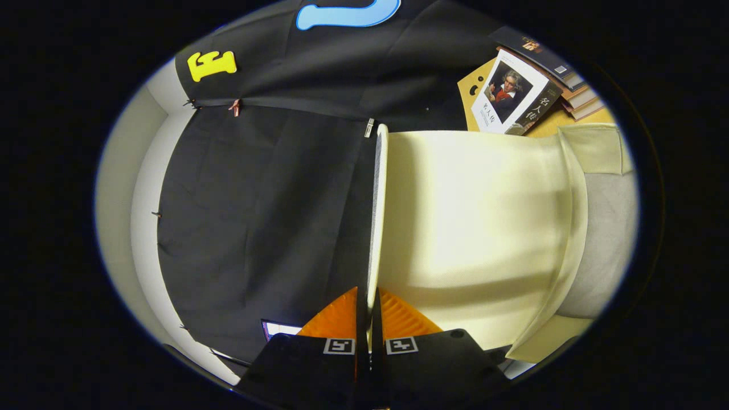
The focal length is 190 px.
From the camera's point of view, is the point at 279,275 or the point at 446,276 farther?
the point at 279,275

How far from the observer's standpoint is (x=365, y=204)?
2.483ft

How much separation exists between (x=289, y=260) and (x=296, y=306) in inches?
10.09

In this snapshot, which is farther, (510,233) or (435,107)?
(435,107)

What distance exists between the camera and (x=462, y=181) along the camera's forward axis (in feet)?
0.497

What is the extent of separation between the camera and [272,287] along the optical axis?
672mm

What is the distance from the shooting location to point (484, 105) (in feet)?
1.085

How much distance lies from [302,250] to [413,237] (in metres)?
0.653

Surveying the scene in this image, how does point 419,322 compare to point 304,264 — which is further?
point 304,264

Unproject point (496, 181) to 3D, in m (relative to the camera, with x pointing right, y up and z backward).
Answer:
(0.121, 0.033, -0.146)

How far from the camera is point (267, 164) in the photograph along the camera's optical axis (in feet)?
2.242

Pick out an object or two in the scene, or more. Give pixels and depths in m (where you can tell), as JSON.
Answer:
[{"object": "pale wall", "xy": [142, 188]}, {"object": "small lit screen", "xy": [279, 328]}, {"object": "white-covered book", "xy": [512, 94]}, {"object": "black cloth wall", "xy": [256, 216], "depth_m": 0.670}, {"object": "box", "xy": [606, 239]}]

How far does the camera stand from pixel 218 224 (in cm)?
62.4

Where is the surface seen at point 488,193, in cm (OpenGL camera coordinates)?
(11.0, 2.0, -14.7)

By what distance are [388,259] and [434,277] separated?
4.6cm

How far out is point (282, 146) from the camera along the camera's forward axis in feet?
2.283

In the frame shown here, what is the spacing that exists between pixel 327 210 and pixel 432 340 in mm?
702

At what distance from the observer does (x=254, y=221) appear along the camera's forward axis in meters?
0.667
